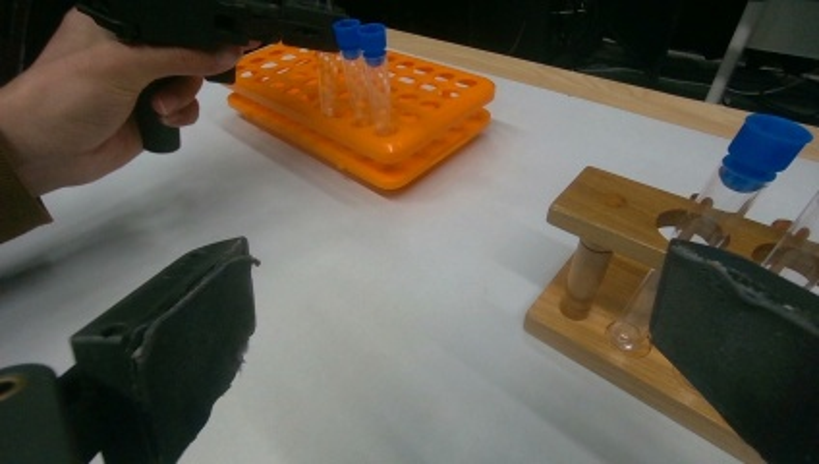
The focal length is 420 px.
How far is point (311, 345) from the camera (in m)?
0.223
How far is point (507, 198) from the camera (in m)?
0.299
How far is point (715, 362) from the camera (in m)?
0.072
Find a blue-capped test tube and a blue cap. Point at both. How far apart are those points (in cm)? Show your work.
Blue-capped test tube: pixel (371, 31), depth ≈ 24.0 cm
Blue cap: pixel (771, 140), depth ≈ 11.5 cm
Offset across the image ≈ 15.1 cm
Depth offset = 24.0 − 11.5 = 12.5 cm
Straight-line distance = √(offset across the image² + depth offset²) = √(15.1² + 12.5²) = 19.6 cm
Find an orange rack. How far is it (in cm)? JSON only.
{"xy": [439, 95], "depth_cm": 32.2}
